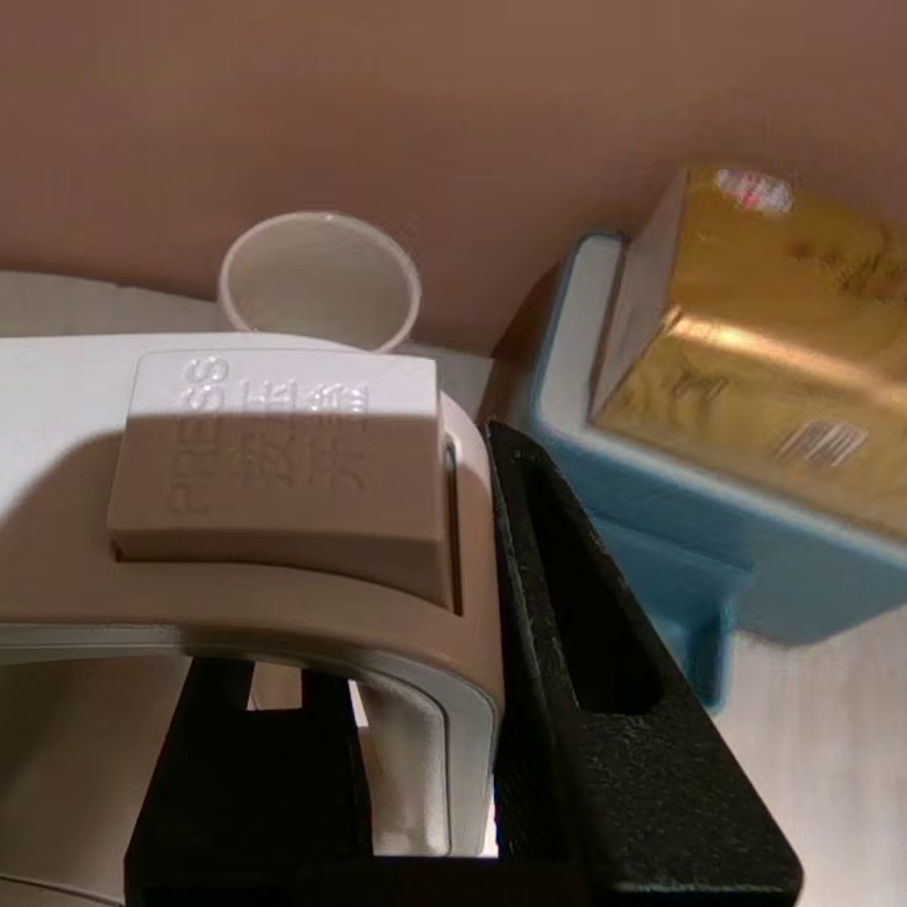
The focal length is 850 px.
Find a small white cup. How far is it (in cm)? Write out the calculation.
Pixel: (318, 273)
Edges: (224, 261), (420, 292)
Apparent span = √((420 − 224)² + (292 − 261)²) = 198 px
True span ≈ 7.3 cm
Depth = focal length × true span ÷ apparent span = 850 × 7.3 ÷ 198 = 31.3 cm
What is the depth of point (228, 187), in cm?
37.2
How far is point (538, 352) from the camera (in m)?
0.328
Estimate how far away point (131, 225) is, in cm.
39.7
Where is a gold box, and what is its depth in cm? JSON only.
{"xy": [836, 362], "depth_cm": 25.8}
